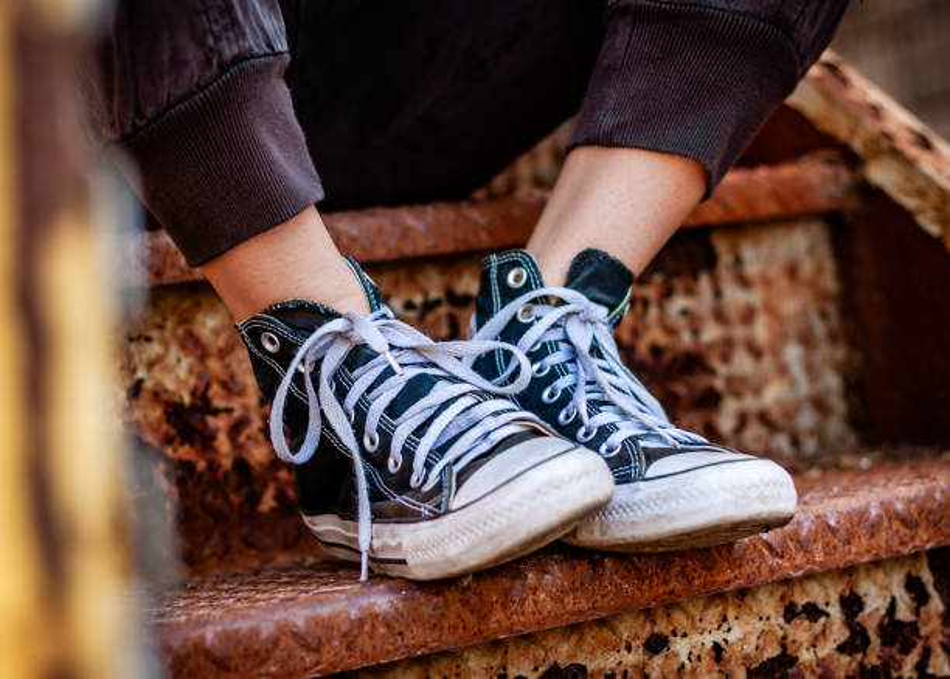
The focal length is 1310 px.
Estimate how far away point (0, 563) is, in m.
0.403
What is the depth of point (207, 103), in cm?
65.4
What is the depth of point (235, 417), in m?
0.871
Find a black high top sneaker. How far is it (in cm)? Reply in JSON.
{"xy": [412, 445], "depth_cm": 69.2}
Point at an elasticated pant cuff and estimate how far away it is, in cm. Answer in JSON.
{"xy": [227, 160], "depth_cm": 67.1}
